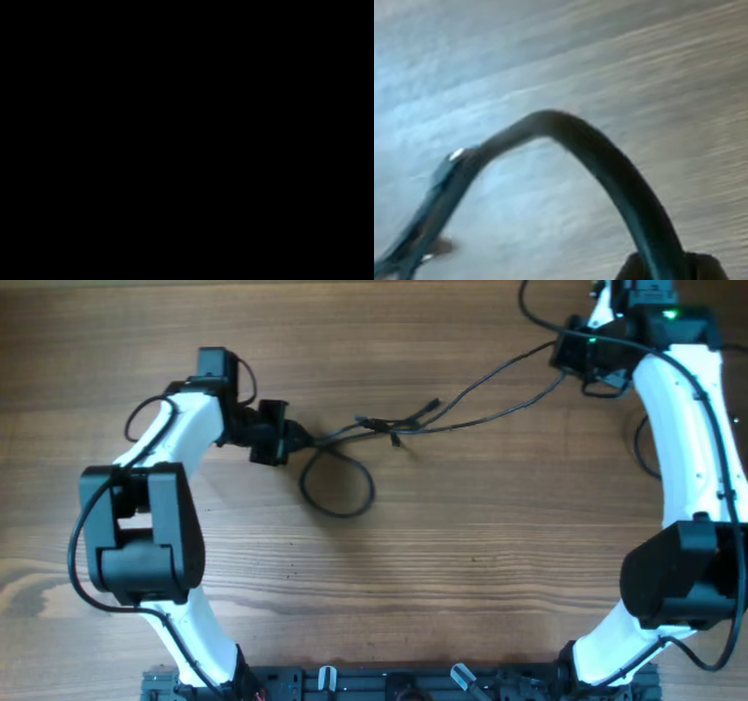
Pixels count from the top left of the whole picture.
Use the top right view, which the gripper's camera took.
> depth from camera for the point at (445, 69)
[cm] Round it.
34
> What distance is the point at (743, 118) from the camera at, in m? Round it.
0.28
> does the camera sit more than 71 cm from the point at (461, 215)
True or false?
False
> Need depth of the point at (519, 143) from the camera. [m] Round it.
0.32
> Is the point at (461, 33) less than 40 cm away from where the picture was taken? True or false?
True
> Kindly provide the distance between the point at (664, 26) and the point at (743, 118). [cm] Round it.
6
